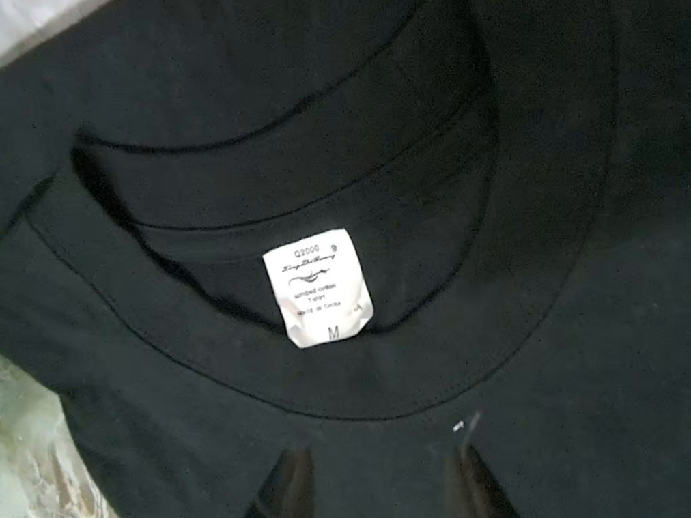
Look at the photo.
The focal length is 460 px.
(1) Tell me the end-effector-frame translation to the cloth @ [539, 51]. (Unit: metres) A rough figure will do.
Solution: 0.04 m right, 0.07 m up and 0.05 m forward
